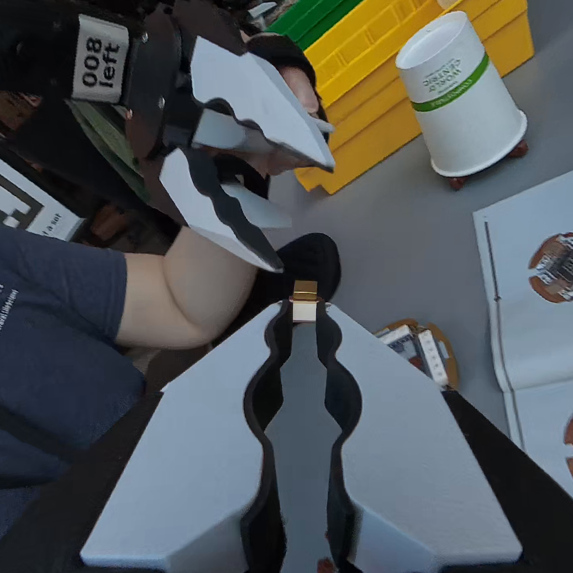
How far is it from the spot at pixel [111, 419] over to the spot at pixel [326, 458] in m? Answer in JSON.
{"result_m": 0.205}

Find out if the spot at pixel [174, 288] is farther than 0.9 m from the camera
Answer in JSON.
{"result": false}

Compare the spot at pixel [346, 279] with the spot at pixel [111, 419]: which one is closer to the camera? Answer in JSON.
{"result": "spot at pixel [111, 419]"}

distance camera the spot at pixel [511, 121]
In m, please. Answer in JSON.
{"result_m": 0.409}

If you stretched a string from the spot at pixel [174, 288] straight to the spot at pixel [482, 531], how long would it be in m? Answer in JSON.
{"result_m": 0.451}

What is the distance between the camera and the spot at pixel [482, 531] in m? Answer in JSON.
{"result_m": 0.061}

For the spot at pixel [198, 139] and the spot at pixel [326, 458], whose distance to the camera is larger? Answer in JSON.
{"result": "spot at pixel [326, 458]"}

